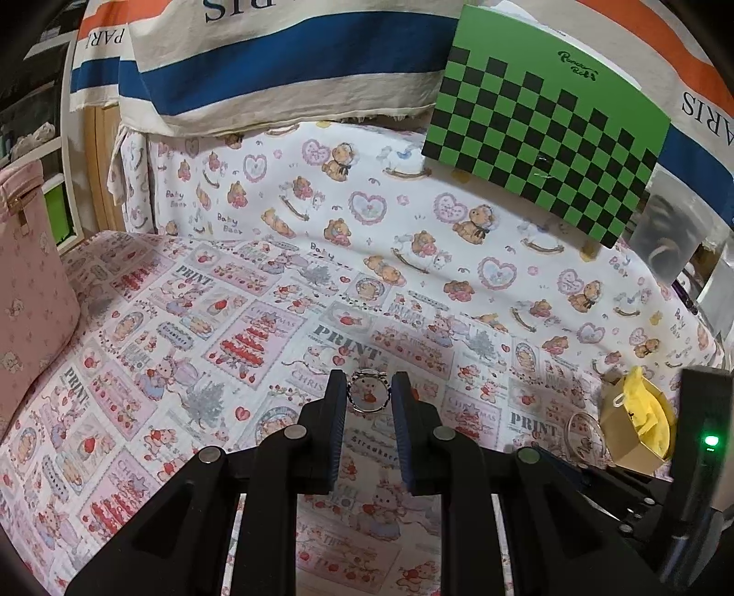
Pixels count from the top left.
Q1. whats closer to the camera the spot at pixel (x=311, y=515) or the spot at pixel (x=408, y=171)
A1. The spot at pixel (x=311, y=515)

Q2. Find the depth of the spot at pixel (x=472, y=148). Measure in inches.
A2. 6.6 inches

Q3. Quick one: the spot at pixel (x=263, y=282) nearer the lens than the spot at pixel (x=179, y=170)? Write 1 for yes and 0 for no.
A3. 1

